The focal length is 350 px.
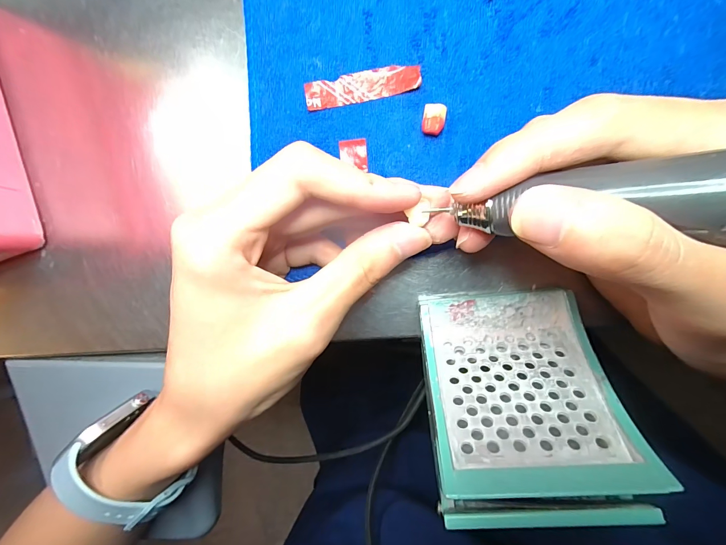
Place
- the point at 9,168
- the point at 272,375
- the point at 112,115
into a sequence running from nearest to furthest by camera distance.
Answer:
the point at 272,375 → the point at 9,168 → the point at 112,115

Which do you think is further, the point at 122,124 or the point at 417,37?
the point at 122,124

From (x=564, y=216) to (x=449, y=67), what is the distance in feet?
0.39

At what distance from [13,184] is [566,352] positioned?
0.31 meters

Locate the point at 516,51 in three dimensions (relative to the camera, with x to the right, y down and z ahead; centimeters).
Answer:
(7.4, -10.7, 16.8)

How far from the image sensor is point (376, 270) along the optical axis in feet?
0.46

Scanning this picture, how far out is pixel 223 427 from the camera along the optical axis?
142 mm

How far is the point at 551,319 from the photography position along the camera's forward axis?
0.17m

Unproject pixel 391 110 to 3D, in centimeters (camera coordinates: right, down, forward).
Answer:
(1.4, -8.3, 17.8)

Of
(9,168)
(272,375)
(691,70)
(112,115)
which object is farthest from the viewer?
(112,115)

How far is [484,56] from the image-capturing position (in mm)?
170

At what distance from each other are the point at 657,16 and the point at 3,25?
36.2 centimetres

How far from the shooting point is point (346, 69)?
0.18 m

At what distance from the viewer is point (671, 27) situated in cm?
15.9

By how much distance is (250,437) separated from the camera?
100.2 centimetres

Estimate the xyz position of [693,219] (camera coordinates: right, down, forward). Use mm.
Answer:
(85, -14, 89)

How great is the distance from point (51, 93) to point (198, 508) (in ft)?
0.97

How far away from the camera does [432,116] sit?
167 mm

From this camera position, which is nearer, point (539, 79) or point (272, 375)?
point (272, 375)

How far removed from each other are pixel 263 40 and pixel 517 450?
22.6 centimetres

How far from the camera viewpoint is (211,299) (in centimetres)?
12.6

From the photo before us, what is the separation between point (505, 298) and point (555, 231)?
85 millimetres

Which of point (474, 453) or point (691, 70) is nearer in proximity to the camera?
point (474, 453)
